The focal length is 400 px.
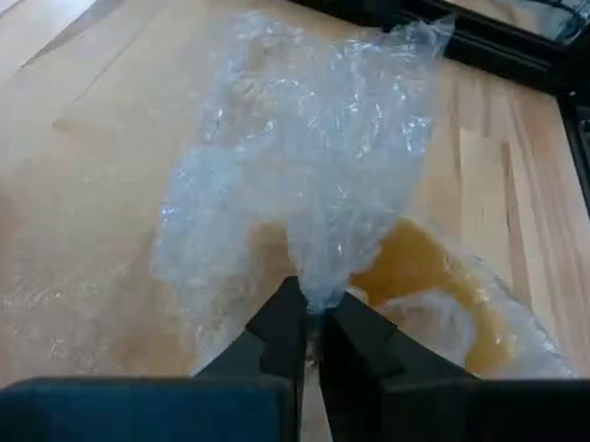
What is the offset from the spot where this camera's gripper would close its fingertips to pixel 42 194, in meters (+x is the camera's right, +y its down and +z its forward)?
(-0.147, -0.035, 0.107)

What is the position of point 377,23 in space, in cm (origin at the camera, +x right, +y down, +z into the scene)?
(8.3, -19.8, 40.4)

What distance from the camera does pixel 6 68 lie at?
0.262 m

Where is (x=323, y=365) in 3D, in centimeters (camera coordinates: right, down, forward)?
(0.6, 3.2, 8.9)

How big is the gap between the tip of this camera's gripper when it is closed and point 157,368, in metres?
0.112

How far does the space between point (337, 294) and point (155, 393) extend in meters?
0.062

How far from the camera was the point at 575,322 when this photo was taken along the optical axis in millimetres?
264

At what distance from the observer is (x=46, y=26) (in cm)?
29.4

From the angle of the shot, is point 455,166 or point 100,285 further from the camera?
point 455,166

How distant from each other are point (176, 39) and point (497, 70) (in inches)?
12.46

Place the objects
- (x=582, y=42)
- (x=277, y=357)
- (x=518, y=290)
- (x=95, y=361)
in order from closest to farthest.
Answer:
(x=277, y=357) < (x=95, y=361) < (x=518, y=290) < (x=582, y=42)

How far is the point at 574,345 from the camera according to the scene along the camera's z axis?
252 mm

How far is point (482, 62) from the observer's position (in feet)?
1.353

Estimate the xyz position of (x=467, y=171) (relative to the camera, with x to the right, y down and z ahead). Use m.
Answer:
(0.136, -0.039, 0.323)

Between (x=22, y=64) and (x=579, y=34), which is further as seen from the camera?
(x=579, y=34)

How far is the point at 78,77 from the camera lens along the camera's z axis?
10.75 inches

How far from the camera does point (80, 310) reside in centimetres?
18.9

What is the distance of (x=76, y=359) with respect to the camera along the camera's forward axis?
0.176 meters

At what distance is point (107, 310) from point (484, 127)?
33.8 centimetres

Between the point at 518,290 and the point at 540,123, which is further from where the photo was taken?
the point at 540,123

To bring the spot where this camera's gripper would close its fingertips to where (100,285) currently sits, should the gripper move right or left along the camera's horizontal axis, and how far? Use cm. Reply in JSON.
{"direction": "left", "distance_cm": 10.4}

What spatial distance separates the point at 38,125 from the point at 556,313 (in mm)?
353

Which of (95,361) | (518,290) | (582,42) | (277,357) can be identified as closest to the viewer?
(277,357)

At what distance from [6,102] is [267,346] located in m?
0.274

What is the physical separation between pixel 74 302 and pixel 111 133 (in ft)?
0.386

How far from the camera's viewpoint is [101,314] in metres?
0.190

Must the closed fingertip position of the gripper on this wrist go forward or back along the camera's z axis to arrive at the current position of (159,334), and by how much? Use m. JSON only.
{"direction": "forward", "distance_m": 0.083}
